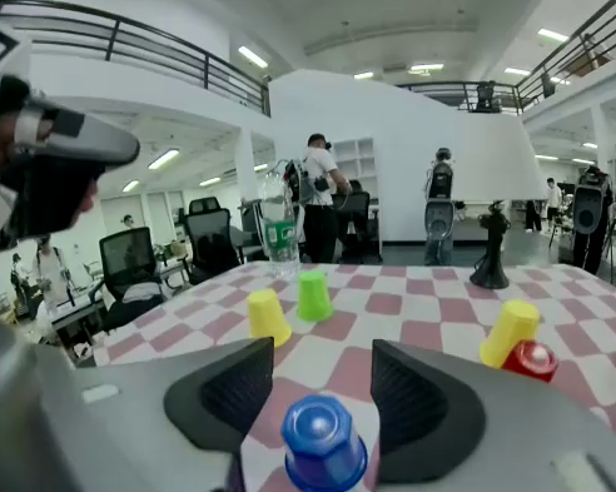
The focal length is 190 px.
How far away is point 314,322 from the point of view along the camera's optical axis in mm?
322

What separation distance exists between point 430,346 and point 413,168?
299.0 cm

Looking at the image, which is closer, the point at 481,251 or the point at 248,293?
the point at 248,293

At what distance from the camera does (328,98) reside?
8.709 feet

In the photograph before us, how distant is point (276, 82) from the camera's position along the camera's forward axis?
292.8 cm

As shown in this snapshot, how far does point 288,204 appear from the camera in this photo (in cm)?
49.5

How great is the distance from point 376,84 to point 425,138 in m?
1.148

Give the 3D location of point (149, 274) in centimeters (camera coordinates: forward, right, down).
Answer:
(125.6, -125.2, 22.1)

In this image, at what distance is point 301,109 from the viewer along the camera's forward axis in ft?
9.501

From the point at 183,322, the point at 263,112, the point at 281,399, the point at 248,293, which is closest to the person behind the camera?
the point at 281,399

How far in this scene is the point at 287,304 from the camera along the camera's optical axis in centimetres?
39.2

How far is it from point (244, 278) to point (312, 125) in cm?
317.3

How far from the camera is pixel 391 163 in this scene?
2.588 meters

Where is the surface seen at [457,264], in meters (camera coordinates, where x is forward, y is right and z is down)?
(1.875, 1.784, 0.222)

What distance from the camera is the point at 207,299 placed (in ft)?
1.472

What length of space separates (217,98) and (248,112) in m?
0.641

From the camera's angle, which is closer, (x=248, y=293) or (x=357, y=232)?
(x=248, y=293)

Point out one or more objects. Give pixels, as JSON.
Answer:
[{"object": "blue cup", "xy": [322, 443]}]
